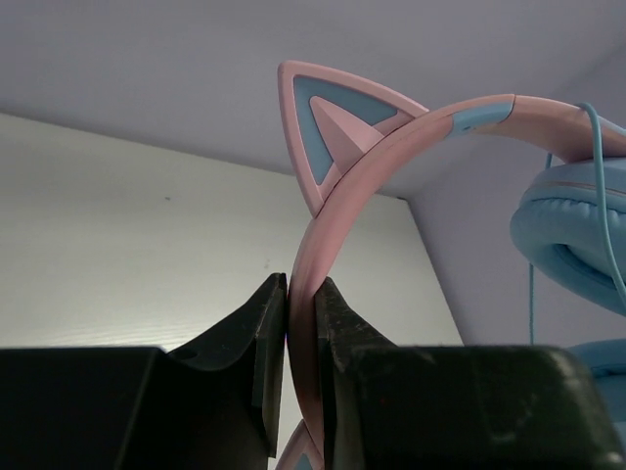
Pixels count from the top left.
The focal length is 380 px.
Not the pixel distance, the real one: how far is the spot at <437, 56> from the spot at <497, 355> (centimeters)? Answer in a sentence.
Answer: In the real scene, the spot at <437, 56> and the spot at <497, 355> are separated by 62.2 centimetres, point to point.
Estimate the camera's range to the spot at <406, 321>. Report lengths in centimeters. Answer in a sentence.
Answer: The distance between the lens and the spot at <406, 321> is 72.6 centimetres.
Estimate the distance from the camera to the spot at <168, 207>. Report lengths in centimeters. Answer in a sentence.
Answer: The picture puts the spot at <168, 207> at a depth of 52.9 centimetres.
Guess how far the spot at <130, 78> is from the lens. Report lengths in centimeters. Answer in a sentence.
Answer: The spot at <130, 78> lies at roughly 46.4 centimetres from the camera.
In this picture, how far from the camera is the spot at <290, 158> (centimeters)? Answer in a sentence.
Answer: Relative to the camera, the spot at <290, 158> sits at a depth of 13.0 centimetres.
For this photo, is the spot at <68, 292> or the spot at <497, 355> closer to the camera? Answer in a sentence.
Answer: Out of the spot at <68, 292> and the spot at <497, 355>, closest to the camera is the spot at <497, 355>.
From the spot at <130, 78>, how far is the spot at <68, 292> (centimeters)? Answer in a sentence.
Answer: A straight line from the spot at <130, 78> to the spot at <68, 292> would be 26.2 centimetres long.
Is the spot at <437, 56> out past 30 centimetres from the camera? Reply YES or NO.
Answer: YES.
